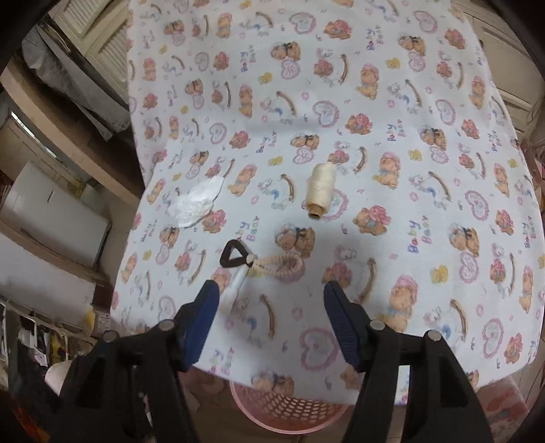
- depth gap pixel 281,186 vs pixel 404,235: 68 millimetres
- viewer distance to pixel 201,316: 87 millimetres
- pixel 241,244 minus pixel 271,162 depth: -40 millimetres
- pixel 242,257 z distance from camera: 197 millimetres
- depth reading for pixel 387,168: 186 millimetres
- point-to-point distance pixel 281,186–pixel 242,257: 87 millimetres
